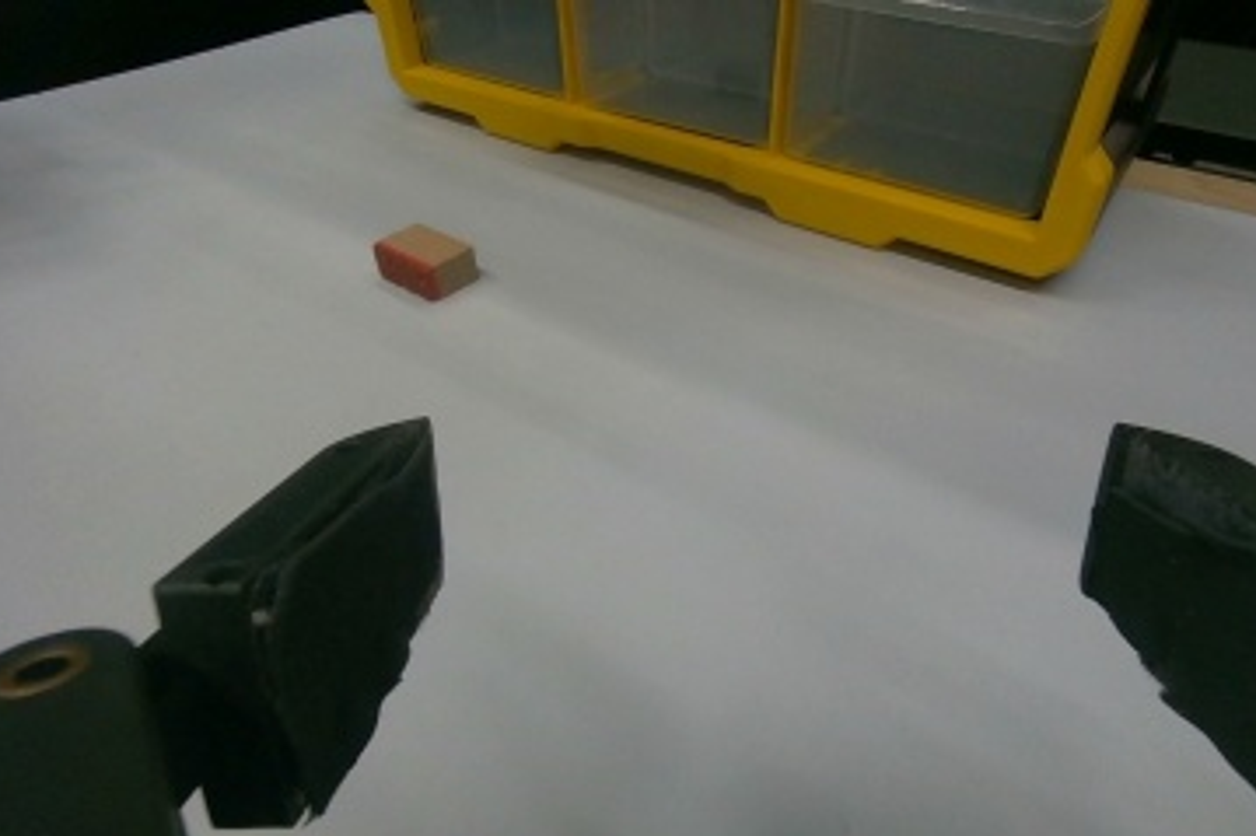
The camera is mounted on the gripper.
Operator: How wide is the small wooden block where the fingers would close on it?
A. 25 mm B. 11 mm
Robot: A.
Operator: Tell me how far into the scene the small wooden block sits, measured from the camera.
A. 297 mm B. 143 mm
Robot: A.
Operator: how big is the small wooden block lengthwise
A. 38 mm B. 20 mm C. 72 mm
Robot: A.
